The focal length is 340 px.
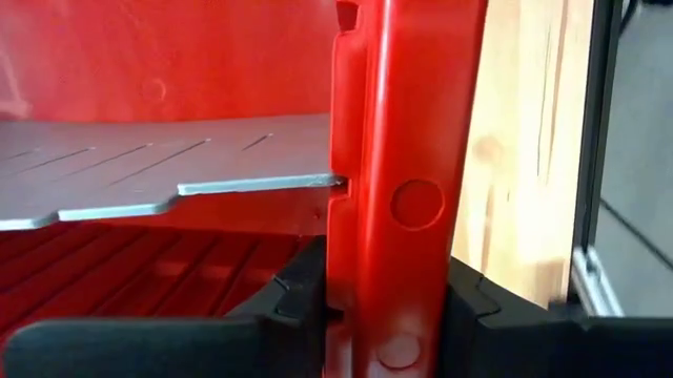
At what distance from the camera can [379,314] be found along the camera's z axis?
70mm

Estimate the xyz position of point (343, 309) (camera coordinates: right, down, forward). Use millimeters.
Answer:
(1, 27, 78)

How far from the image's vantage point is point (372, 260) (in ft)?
0.22

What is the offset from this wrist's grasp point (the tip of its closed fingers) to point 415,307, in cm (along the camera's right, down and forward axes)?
(0.6, 0.4, -4.1)

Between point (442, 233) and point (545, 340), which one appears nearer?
point (545, 340)

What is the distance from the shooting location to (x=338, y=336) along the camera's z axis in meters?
0.08

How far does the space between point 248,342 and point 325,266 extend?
1.82 inches

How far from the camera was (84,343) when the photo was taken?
0.110 feet

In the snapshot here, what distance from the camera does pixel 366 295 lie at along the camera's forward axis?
0.229 ft

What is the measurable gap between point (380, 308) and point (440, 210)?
0.93 inches

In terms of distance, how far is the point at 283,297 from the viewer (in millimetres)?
65

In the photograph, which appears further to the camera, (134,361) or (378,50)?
(378,50)

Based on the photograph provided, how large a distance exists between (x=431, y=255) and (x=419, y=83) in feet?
0.10

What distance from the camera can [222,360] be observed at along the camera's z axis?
0.04 meters

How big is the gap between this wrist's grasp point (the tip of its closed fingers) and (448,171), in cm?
5.4

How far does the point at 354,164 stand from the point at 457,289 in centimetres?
3.3

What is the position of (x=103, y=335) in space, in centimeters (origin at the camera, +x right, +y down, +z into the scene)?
(-2.3, 1.4, 3.4)

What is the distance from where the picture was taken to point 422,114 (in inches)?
2.32

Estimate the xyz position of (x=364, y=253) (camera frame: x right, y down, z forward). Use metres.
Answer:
(0.005, 0.012, 0.068)

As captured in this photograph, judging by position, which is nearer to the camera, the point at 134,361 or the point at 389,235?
the point at 134,361

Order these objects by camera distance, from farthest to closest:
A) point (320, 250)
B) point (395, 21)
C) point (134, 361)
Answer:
1. point (320, 250)
2. point (395, 21)
3. point (134, 361)

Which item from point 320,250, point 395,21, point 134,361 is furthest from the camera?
point 320,250

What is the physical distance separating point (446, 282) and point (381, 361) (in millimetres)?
23

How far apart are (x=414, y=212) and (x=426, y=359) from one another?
0.03 metres

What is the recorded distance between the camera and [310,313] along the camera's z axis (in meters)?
0.06
